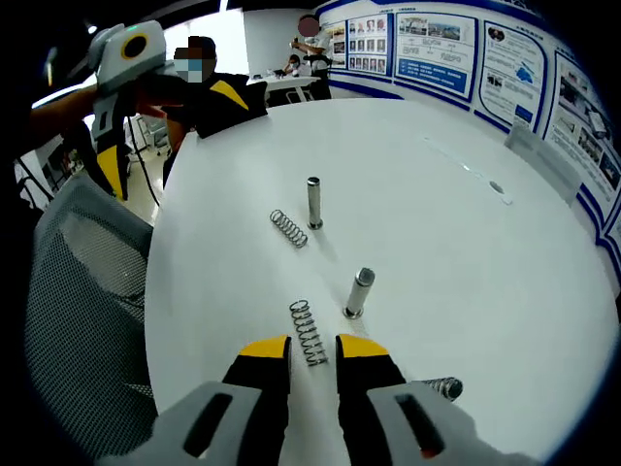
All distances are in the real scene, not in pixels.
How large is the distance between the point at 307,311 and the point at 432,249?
14.7cm

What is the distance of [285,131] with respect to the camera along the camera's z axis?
433mm

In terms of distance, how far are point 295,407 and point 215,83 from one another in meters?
0.291

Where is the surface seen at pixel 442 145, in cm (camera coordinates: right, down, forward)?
(32.2, -23.7, 39.8)

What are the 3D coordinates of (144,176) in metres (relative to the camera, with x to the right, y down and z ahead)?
(-2.549, -0.956, 2.164)

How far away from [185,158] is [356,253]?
0.450 metres

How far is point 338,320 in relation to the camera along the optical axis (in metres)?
0.154

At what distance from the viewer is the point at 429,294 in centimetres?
16.3

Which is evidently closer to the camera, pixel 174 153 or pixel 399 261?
pixel 399 261

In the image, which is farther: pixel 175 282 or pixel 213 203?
pixel 213 203

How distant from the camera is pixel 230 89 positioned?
145mm

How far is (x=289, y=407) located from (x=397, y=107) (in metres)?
0.915

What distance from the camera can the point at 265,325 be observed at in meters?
0.153

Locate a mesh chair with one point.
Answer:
(79,291)

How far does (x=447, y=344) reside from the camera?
0.130 metres

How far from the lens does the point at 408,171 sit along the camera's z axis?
301 mm

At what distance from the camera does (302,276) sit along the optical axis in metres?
0.182

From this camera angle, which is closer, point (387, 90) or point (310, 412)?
point (310, 412)
